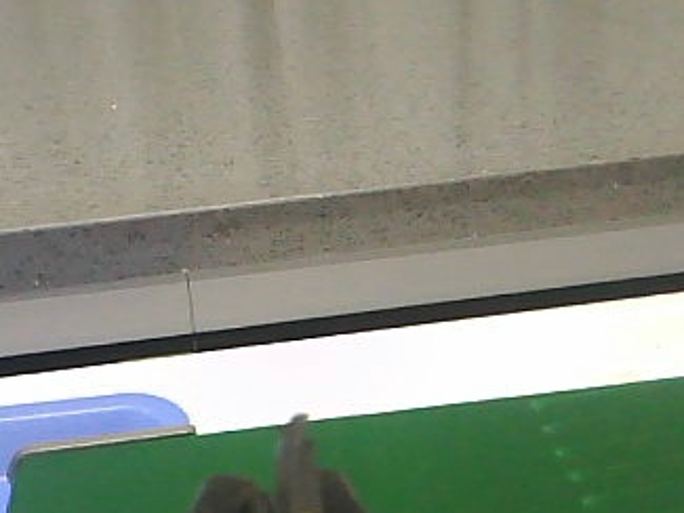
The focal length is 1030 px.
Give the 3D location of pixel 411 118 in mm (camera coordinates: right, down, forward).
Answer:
(45, -90, 684)

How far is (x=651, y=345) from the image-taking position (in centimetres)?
59.8

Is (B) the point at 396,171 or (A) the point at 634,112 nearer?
(B) the point at 396,171

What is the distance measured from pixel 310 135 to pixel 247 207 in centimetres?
10.7

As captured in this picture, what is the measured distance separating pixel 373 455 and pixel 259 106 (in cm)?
36.9

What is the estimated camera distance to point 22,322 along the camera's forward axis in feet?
1.96

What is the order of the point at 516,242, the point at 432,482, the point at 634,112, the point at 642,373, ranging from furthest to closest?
the point at 634,112 → the point at 516,242 → the point at 642,373 → the point at 432,482

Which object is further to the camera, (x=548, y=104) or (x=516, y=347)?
(x=548, y=104)

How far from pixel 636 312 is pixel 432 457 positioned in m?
0.26

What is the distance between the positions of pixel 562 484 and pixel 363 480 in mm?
76

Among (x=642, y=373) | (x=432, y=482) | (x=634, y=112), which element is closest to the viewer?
(x=432, y=482)

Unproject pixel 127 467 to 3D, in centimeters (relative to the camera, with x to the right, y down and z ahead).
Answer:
(-8.9, 8.8, 42.0)

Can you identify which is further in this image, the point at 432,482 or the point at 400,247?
the point at 400,247

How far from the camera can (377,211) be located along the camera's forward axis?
0.59m

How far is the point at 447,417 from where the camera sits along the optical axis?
1.439 ft

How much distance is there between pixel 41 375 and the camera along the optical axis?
0.61 m

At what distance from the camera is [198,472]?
0.42m

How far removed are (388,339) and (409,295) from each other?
0.03m

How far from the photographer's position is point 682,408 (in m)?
0.43

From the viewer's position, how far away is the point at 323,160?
2.072ft

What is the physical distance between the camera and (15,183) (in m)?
0.62

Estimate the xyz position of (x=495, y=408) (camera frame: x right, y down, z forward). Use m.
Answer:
(0.065, 0.065, 0.442)
